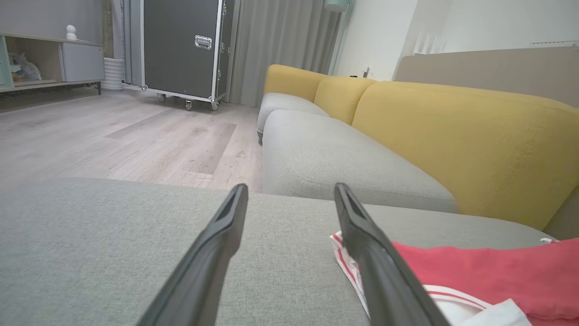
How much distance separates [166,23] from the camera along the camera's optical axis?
2019 mm

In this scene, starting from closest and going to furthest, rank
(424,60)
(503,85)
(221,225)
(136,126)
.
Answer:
(221,225)
(503,85)
(424,60)
(136,126)

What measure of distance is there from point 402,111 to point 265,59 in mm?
2710

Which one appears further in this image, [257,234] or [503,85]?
[503,85]

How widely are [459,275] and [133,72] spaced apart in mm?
4031

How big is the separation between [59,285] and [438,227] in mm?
495

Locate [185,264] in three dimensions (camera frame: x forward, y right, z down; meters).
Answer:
(0.065, -0.031, 0.027)

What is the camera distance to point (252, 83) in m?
3.341

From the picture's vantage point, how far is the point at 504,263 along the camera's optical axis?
0.270 metres

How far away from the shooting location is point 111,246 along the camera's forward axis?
21.2 cm

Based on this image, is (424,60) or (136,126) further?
(136,126)

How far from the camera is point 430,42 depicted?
158.4 centimetres

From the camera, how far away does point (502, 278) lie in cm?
24.8

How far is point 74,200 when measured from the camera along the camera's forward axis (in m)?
0.272

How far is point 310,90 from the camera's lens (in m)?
2.651

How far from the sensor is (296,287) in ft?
0.679

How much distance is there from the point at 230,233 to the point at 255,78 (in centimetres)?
358.2

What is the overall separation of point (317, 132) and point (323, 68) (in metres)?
2.883

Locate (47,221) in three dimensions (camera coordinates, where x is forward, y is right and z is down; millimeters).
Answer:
(229, -265, 54)

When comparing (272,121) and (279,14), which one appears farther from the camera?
(279,14)

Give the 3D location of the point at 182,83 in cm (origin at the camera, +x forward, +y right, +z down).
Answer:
(224.8, -109.4, -91.4)

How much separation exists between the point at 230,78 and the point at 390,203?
3.277 m

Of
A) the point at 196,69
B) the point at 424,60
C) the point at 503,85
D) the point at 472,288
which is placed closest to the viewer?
the point at 472,288
